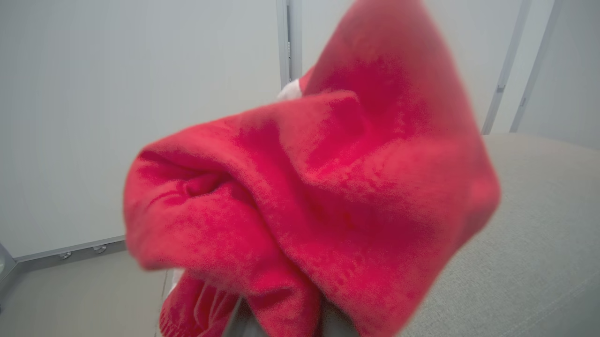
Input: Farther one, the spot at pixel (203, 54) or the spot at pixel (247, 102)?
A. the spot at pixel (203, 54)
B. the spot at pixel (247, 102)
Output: B. the spot at pixel (247, 102)
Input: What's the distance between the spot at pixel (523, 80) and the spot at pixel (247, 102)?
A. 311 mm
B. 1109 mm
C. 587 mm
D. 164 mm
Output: B. 1109 mm
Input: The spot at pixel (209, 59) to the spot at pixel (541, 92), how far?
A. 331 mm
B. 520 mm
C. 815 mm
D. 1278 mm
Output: D. 1278 mm
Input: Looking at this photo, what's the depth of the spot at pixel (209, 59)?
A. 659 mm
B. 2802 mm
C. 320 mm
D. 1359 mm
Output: A. 659 mm
